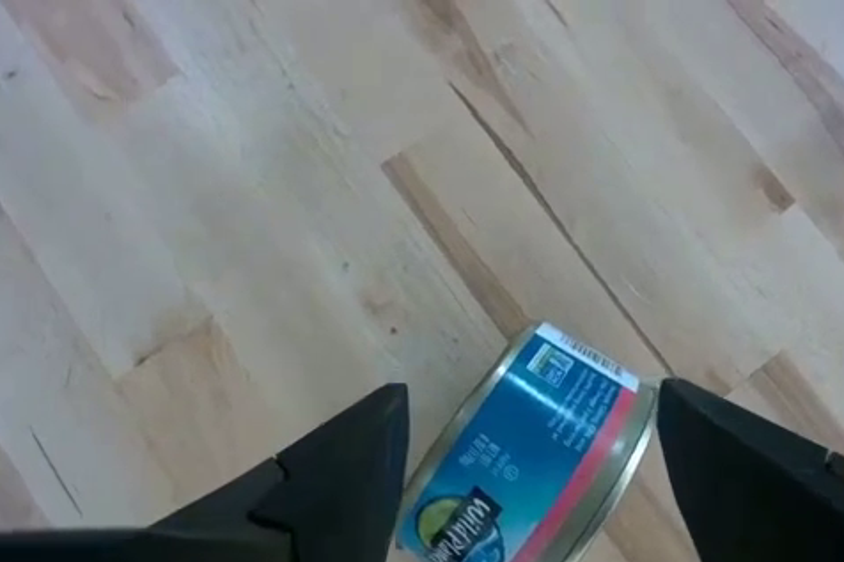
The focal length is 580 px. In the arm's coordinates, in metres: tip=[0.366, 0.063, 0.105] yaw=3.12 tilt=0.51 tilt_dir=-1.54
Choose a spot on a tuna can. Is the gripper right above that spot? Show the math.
Tuna can: pixel (527, 468)
Where the gripper would land: (537, 411)
Error right in the picture ≈ -0.003 m
Error up in the picture ≈ -0.014 m
Picture right, in the arm's axes = (cos(yaw), sin(yaw)) = (cos(3.12), sin(3.12)) = (-1.000, 0.022)
Picture up, in the arm's axes = (-sin(yaw), cos(yaw)) = (-0.022, -1.000)
Move = error right × picture right + error up × picture up = -0.003 × (-1.000, 0.022) + (-0.014) × (-0.022, -1.000) = (0.003, 0.014) m
Target = tip + move = (0.366, 0.063) + (0.003, 0.014) = (0.369, 0.077) m
Distance to move = √(0.003² + 0.014²) = 0.014 m
Lined up (within 0.02 m)? 0.014 < 0.02, so yes
